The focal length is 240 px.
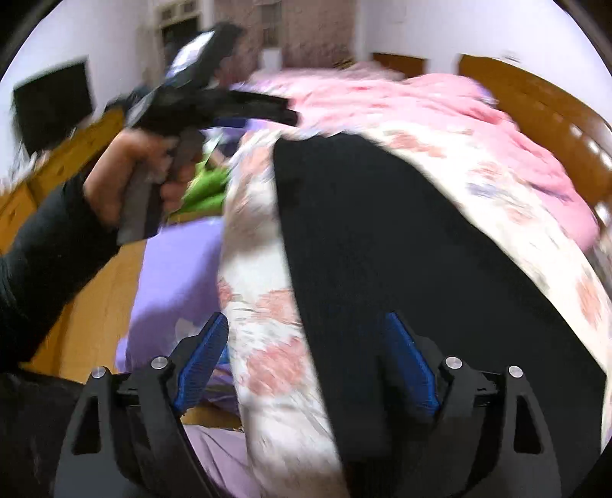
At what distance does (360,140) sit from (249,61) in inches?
155.57

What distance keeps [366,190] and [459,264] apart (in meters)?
0.146

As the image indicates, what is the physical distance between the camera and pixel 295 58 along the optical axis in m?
2.945

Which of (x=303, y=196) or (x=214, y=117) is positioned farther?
(x=303, y=196)

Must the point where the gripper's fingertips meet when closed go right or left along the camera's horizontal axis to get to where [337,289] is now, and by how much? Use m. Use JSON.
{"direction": "right", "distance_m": 0.025}

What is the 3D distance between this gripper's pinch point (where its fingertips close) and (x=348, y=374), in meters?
0.065

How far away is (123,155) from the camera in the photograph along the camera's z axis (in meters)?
0.134

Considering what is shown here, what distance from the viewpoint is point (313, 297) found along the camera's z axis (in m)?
0.204

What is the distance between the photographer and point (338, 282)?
20.9cm

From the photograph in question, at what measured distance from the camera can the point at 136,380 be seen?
0.190 ft

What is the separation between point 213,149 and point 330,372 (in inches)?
23.60

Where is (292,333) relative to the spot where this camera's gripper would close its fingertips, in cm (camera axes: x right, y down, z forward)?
(-1.4, 2.7, 5.6)

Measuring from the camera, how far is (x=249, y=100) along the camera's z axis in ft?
0.576

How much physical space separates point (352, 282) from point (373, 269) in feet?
0.085

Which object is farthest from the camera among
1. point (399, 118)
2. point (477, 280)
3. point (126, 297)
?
point (126, 297)

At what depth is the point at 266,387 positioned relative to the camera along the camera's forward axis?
15.7 cm

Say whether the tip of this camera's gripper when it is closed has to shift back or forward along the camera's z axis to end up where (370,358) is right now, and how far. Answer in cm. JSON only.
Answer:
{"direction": "forward", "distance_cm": 3.3}

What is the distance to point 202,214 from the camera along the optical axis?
1.375ft

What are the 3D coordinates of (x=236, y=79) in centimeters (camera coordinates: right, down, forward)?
(-117.5, -289.2, 299.5)

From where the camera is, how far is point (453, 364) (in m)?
0.069

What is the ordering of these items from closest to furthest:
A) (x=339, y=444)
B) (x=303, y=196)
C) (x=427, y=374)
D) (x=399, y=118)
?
1. (x=427, y=374)
2. (x=339, y=444)
3. (x=303, y=196)
4. (x=399, y=118)

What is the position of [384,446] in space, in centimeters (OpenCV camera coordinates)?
(5.3, 13.3, 11.7)

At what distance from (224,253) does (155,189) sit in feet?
0.361

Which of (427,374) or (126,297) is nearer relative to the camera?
(427,374)

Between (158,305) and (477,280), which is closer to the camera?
(477,280)

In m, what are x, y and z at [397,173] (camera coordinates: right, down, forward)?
(0.130, -0.117, 0.311)

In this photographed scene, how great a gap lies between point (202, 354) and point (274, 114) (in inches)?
8.68
